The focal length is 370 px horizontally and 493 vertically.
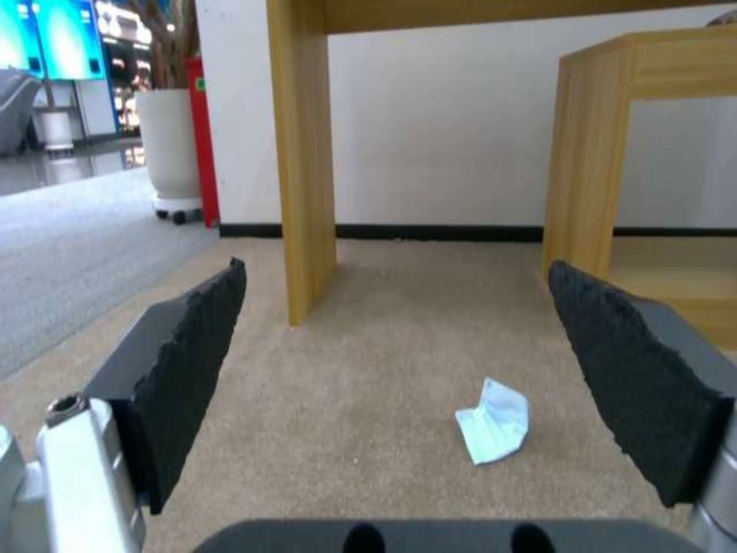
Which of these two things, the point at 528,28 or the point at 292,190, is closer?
the point at 292,190

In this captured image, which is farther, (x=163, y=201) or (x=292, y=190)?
(x=163, y=201)

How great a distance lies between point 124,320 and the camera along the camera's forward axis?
103.6cm

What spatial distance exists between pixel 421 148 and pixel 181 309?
1.426 metres

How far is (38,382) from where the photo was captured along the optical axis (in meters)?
0.801

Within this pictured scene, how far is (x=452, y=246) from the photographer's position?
143.4 centimetres

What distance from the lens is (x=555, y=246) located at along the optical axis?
102.9 cm

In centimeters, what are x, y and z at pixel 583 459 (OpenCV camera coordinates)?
(32.5, 20.6, 56.3)

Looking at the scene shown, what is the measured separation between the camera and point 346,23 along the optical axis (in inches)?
44.45

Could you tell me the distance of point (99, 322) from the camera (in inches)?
40.62

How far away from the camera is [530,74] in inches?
52.21

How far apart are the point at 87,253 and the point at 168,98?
2.072 feet

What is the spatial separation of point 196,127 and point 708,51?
180.6cm

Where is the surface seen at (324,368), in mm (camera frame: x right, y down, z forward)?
(-94, 145, 805)

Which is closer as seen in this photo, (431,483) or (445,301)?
(431,483)

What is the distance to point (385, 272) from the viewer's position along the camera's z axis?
49.34 inches

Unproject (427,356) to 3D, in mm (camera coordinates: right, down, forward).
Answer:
(129, 129, 819)

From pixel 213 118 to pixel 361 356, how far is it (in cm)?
114.4

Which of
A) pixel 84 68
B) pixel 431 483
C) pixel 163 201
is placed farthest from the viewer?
pixel 84 68

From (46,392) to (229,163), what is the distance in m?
0.978

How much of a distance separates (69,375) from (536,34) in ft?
5.086

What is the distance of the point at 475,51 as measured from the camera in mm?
1342

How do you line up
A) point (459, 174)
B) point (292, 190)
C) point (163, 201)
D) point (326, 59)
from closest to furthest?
point (292, 190)
point (326, 59)
point (459, 174)
point (163, 201)
